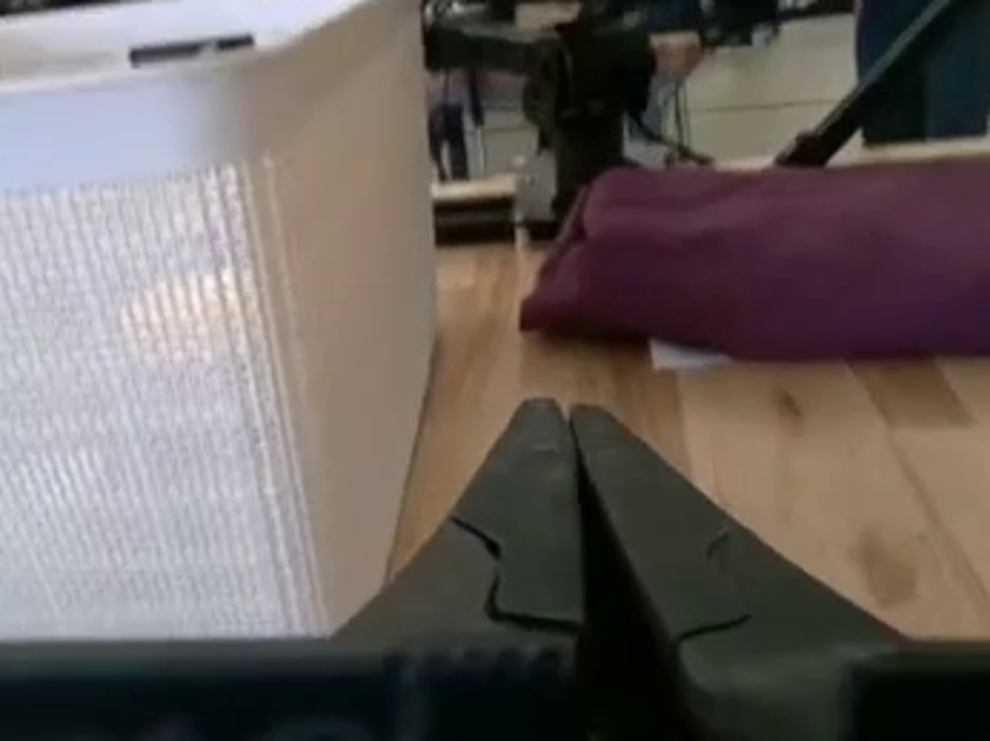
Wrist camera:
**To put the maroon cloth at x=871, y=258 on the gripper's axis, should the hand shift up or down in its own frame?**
down

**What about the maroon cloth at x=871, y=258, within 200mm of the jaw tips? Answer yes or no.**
no

